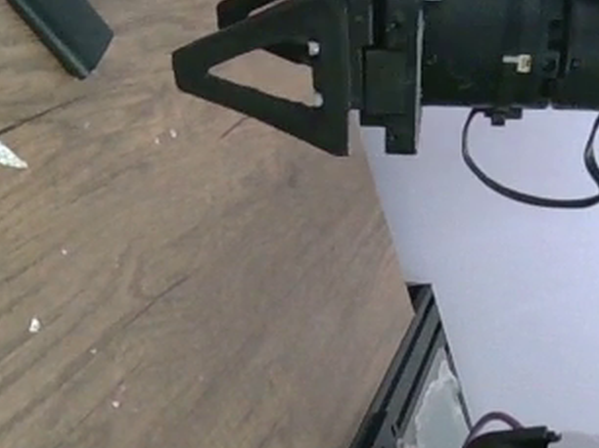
does point (300, 75) exceed 150 centimetres in distance from the camera -> No.
Determine whether point (513, 290) or point (374, 384) is closer to the camera. -> Point (374, 384).
From where this photo was taken, how far away is point (108, 321)? A rough figure will do. Say it as you would aloud. -> Thirty-six centimetres.
ok so point (327, 249) and point (490, 81), which one is further away from the camera in this shot -> Point (327, 249).
What's the camera's distance to point (47, 235)? A rough figure will do. Say it as you would aloud. -> Thirty-four centimetres.
Point (374, 384) from point (108, 321), distance? A rough figure will do. Say it as you would aloud. -> Thirty-two centimetres.
